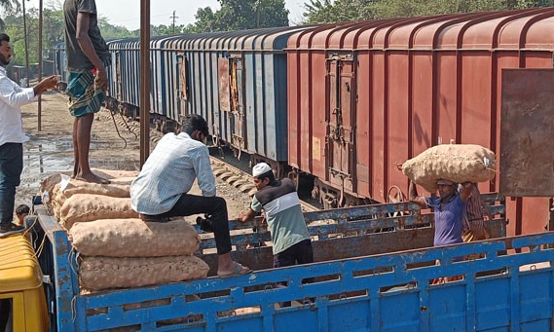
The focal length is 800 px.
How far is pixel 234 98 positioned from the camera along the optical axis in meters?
19.6

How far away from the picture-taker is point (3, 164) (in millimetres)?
6191

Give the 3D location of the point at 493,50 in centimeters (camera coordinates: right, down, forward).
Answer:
(249, -134, 908)

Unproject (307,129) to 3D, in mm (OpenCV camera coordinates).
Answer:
(578, -686, 15271)

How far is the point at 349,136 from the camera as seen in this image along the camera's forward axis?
13.1 meters

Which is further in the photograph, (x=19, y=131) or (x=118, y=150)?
(x=118, y=150)

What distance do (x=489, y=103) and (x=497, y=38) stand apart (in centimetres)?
75

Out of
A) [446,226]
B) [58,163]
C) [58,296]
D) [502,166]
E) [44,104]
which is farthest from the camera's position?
[44,104]

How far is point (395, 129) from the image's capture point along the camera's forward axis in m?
11.6

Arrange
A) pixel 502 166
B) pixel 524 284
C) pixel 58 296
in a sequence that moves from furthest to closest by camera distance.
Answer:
pixel 502 166 → pixel 524 284 → pixel 58 296

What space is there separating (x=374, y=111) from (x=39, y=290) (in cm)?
838

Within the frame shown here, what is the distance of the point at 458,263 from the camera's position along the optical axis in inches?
208

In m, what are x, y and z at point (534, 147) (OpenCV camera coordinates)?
(2.67, -0.19, 8.16)

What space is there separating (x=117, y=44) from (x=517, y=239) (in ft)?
107

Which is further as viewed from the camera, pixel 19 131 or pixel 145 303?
pixel 19 131

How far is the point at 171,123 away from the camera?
92.8 feet

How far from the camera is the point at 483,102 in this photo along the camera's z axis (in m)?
9.28

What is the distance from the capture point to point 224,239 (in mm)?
5346

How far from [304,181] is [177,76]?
10.0m

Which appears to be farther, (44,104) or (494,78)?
(44,104)

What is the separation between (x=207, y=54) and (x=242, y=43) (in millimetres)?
3604

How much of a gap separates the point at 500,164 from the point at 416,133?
271 centimetres

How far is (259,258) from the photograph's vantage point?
684cm
